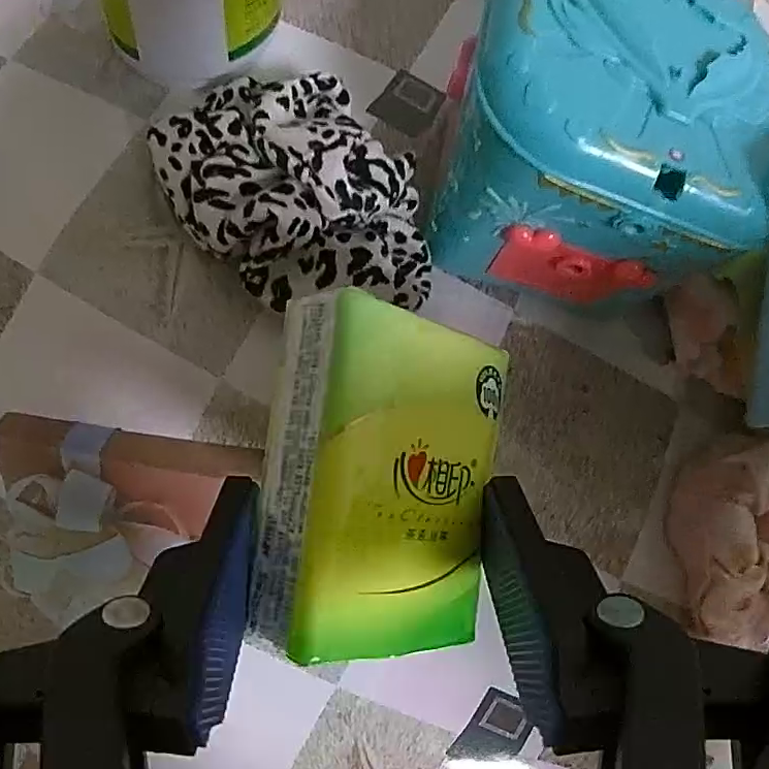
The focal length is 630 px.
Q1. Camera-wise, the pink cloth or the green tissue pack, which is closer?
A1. green tissue pack

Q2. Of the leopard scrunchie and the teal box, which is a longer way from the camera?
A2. leopard scrunchie

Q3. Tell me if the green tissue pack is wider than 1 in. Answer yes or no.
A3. Yes.

